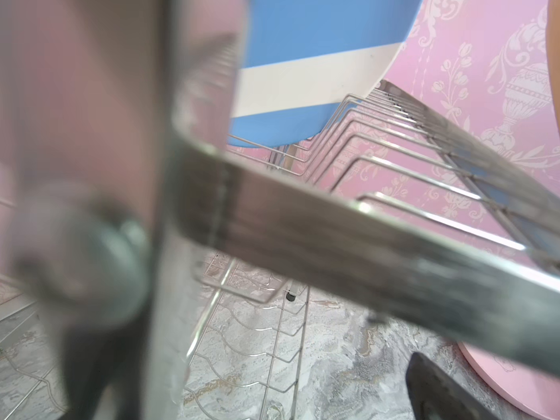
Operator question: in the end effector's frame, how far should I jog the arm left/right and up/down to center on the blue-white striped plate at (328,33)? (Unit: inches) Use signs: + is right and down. [1.8, -4.4]
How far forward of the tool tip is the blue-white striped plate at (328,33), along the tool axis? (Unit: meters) 0.189
